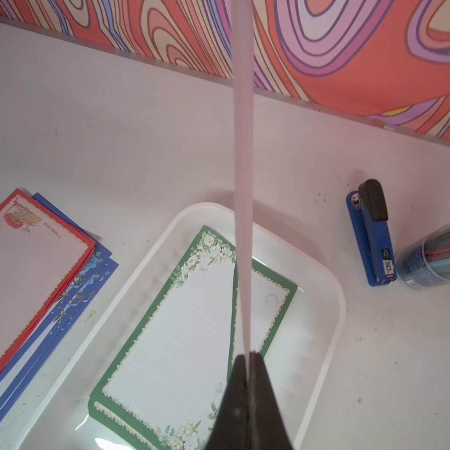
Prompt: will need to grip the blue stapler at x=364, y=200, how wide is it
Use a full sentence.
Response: Edge to edge, the blue stapler at x=364, y=200 spans 5 cm.

